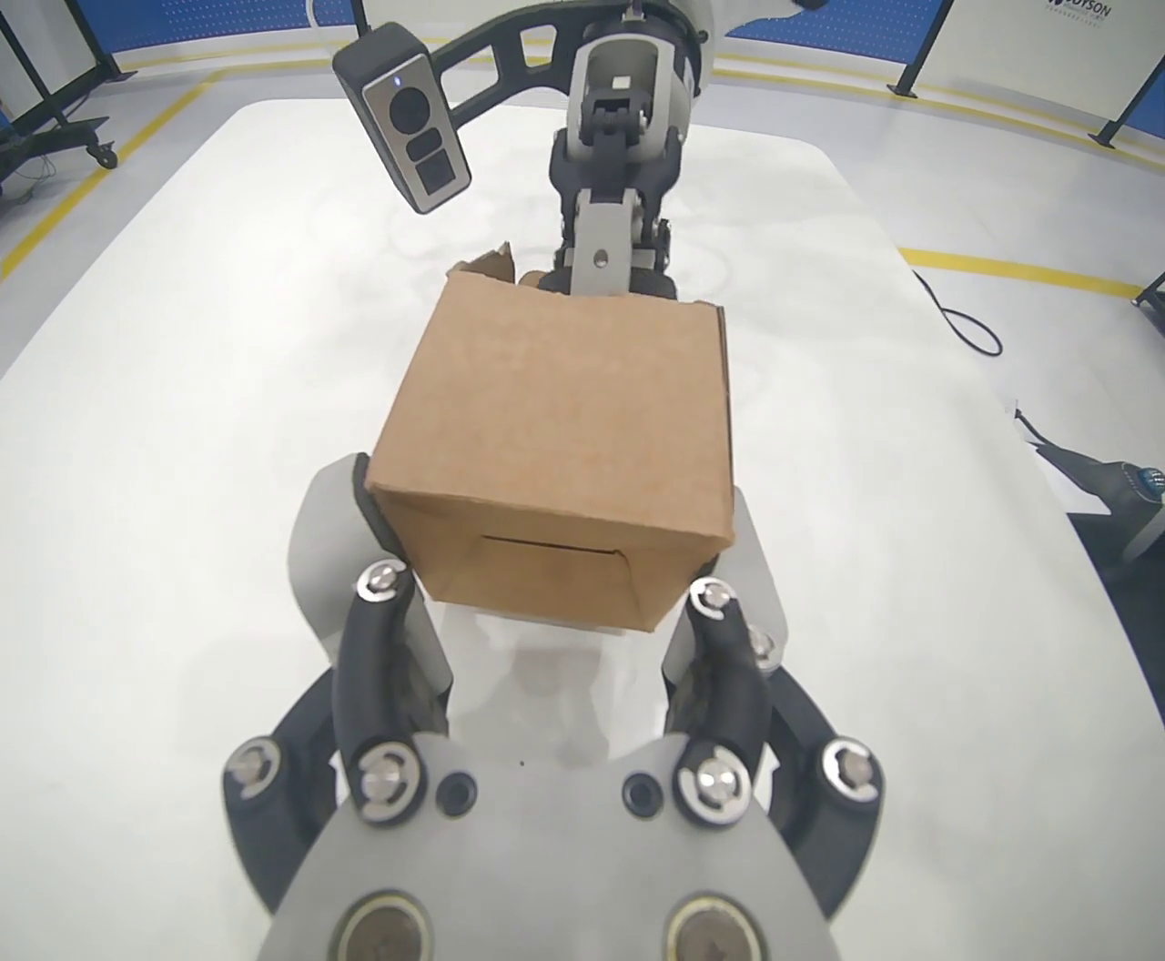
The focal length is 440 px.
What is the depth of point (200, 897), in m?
0.117
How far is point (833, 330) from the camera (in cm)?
28.1
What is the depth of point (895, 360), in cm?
27.1
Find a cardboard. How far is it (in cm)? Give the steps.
Position in the image: (552, 465)
Edges: (395, 400), (732, 498)
Size in pixels = √((732 − 395)² + (498 − 400)²) = 351 px
Real size ≈ 8.2 cm
Depth = focal length × real size ÷ size in pixels = 440 × 8.2 ÷ 351 = 10.3 cm
